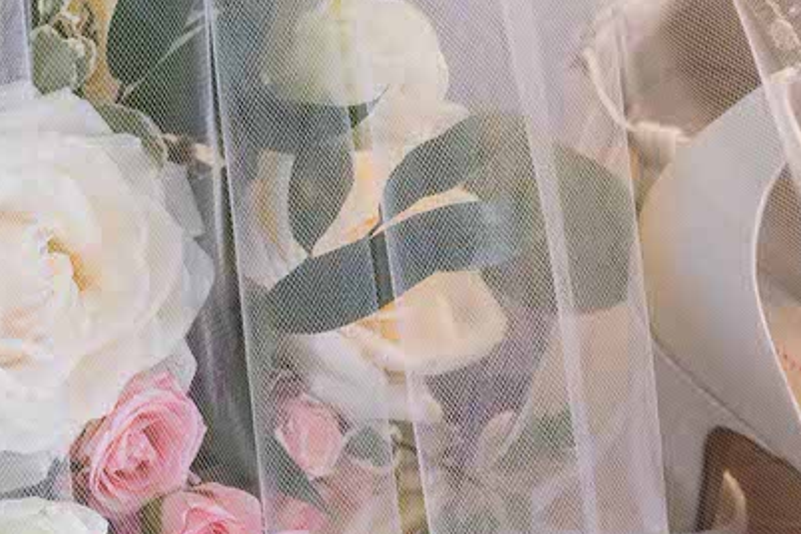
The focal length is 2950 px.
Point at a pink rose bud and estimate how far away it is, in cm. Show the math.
Position in the image: (140, 445)
Edges: (96, 509), (182, 389)
Size in the image = sqrt((182 - 96)^2 + (509 - 389)^2) = 148 px
Physical size ≈ 3.1 cm
Distance from the camera = focal length * physical size / size in the image = 2950 * 3.1 / 148 = 61.8 cm
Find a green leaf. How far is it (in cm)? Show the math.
Position in the image: (389, 266)
Edges: (266, 313), (515, 218)
Size in the image = sqrt((515 - 266)^2 + (313 - 218)^2) = 267 px
Physical size ≈ 5.5 cm
Distance from the camera = focal length * physical size / size in the image = 2950 * 5.5 / 267 = 60.8 cm
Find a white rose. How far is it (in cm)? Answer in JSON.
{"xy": [4, 279], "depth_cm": 58.5}
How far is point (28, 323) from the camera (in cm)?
58.8
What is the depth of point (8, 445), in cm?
59.3
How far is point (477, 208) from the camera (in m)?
0.610
